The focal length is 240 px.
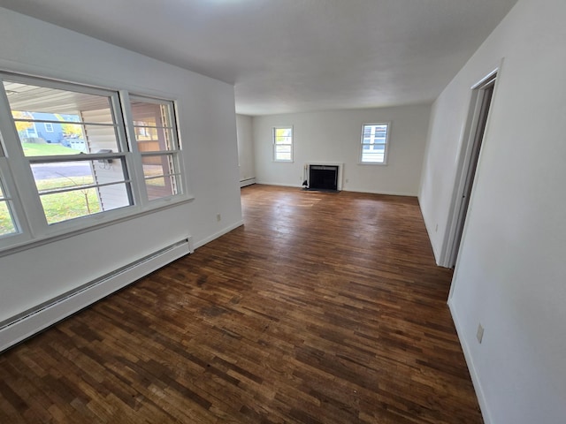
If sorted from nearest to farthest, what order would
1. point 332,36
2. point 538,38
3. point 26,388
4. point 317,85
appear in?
point 538,38 < point 26,388 < point 332,36 < point 317,85

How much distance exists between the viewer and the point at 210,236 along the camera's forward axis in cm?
381

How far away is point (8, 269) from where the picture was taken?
1834 millimetres

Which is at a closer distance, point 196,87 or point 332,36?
point 332,36

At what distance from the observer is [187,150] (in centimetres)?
322

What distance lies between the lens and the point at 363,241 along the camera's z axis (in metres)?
3.76

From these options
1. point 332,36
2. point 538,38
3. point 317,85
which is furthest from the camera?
point 317,85

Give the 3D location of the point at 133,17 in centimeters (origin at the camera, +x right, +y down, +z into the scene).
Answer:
(-110, -144, 175)

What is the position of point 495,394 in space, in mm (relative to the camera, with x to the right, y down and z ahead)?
(1142, 981, 1270)

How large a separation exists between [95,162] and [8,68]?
0.86 m

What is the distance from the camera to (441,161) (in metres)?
3.64

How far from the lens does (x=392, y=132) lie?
6586 millimetres

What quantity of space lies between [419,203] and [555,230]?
552cm

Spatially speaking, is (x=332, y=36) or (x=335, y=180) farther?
(x=335, y=180)

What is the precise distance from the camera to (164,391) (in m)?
1.52

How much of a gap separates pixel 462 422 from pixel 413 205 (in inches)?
207

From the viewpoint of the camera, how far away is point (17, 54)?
5.67 feet

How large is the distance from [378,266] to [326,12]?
265cm

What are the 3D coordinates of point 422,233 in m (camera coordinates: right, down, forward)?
(2.41, 0.37, 4.08)

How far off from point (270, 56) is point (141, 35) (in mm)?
1206

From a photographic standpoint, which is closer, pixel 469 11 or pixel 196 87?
pixel 469 11

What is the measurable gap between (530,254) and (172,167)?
3.43 metres

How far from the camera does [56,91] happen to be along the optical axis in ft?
6.72
